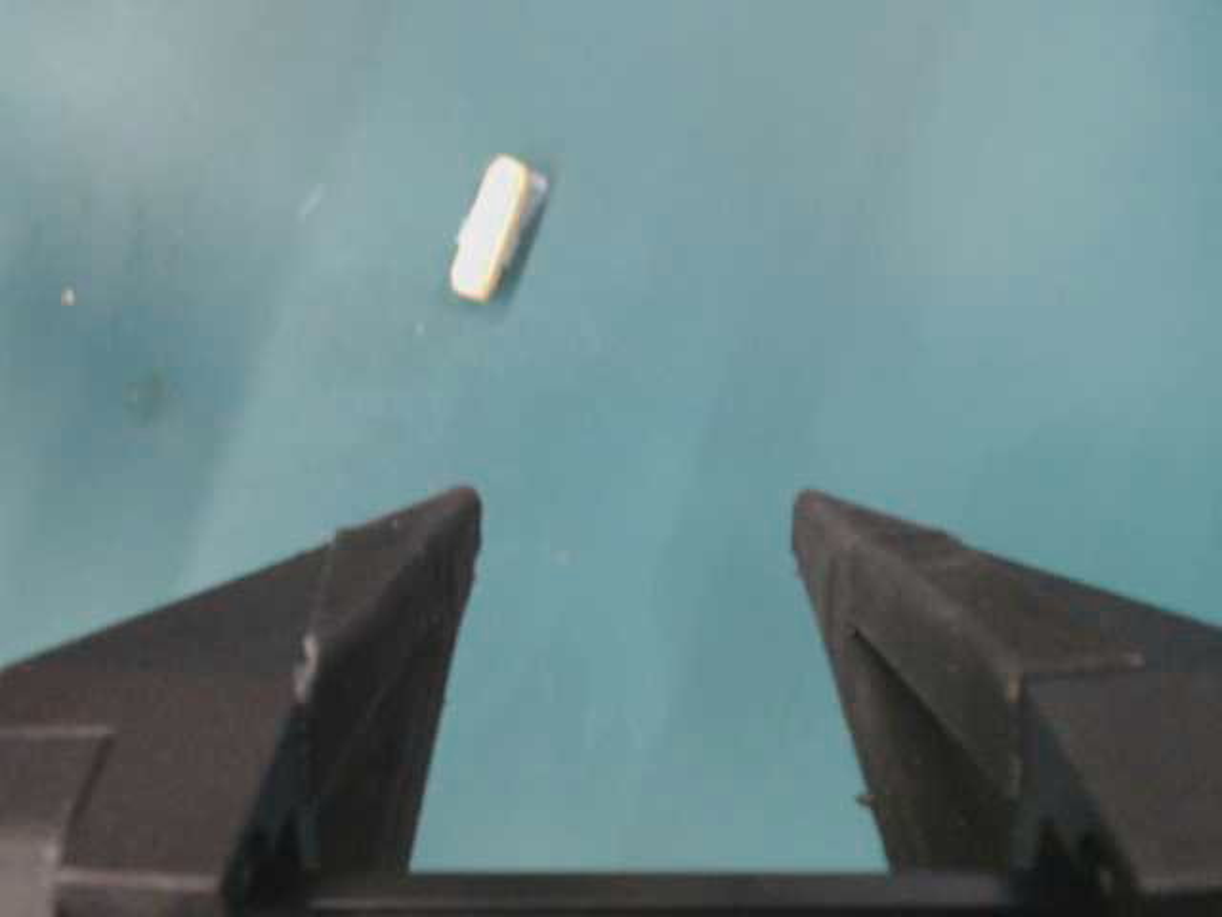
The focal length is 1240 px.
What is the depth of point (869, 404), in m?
0.215
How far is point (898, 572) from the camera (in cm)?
11.4
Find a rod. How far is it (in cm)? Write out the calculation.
Pixel: (489, 228)
Edges: (470, 302), (526, 161)
Apparent span = √((526 − 470)² + (302 − 161)²) = 152 px
Actual span ≈ 2.5 cm
Depth = focal length × actual span / apparent span = 1240 × 2.5 / 152 = 20.4 cm
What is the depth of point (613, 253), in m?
0.213
